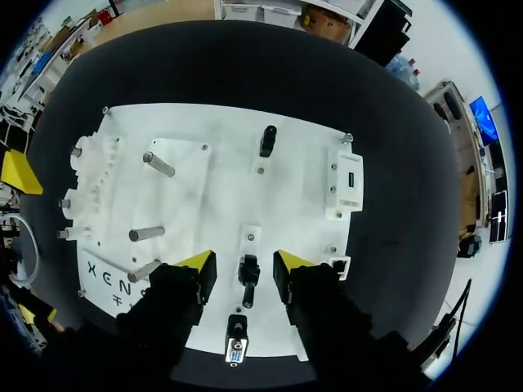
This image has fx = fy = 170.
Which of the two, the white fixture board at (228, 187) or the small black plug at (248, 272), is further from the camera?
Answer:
My answer is the white fixture board.
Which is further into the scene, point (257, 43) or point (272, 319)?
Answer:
Point (257, 43) sits farther back.
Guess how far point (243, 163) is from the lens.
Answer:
Close to 13.9 cm.
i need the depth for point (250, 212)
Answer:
Roughly 13.4 cm from the viewpoint.
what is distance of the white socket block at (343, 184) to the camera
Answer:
That's 12.1 cm.
